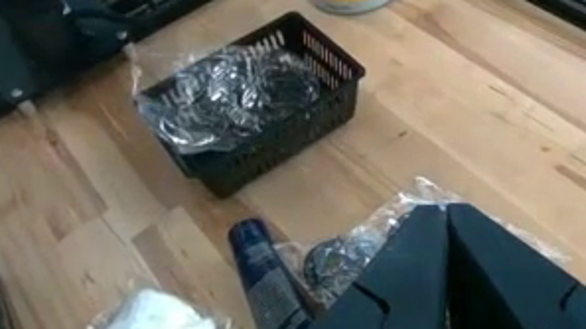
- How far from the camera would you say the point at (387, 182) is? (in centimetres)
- 48.5 cm
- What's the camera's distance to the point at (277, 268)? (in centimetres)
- 42.7 cm
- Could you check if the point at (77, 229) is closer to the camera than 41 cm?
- no
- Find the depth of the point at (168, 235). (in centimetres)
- 50.7 cm
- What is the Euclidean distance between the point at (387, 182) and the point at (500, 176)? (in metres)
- 0.085 m
